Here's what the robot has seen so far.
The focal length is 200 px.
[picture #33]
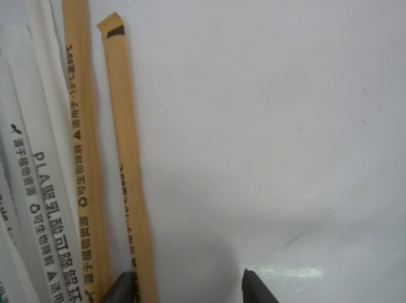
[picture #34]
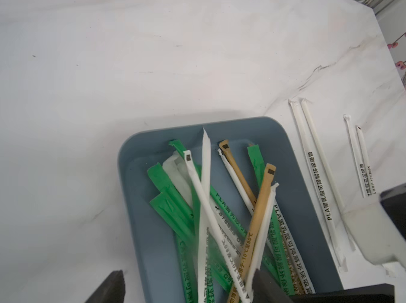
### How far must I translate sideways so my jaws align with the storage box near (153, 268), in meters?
left 0.032

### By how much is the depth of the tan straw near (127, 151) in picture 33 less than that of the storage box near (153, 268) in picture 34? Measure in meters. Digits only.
0.080

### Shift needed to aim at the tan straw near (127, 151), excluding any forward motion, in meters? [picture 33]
left 0.031 / up 0.051

